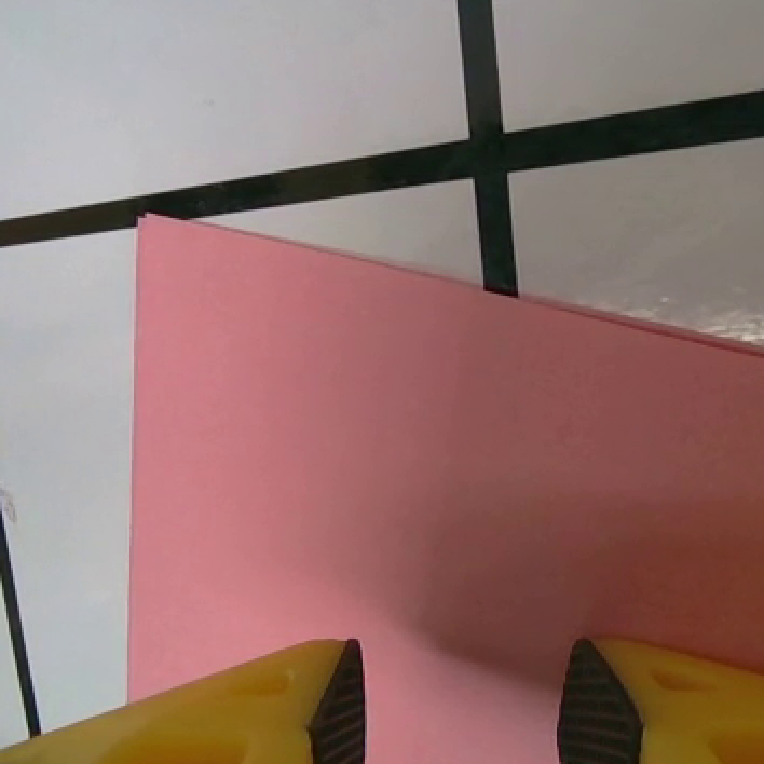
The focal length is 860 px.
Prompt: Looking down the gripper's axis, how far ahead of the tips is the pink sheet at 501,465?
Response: Roughly 10 mm.

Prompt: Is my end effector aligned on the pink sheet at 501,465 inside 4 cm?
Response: Yes

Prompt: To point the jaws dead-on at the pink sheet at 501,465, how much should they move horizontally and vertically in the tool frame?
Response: 3 mm to the right; 21 mm up.

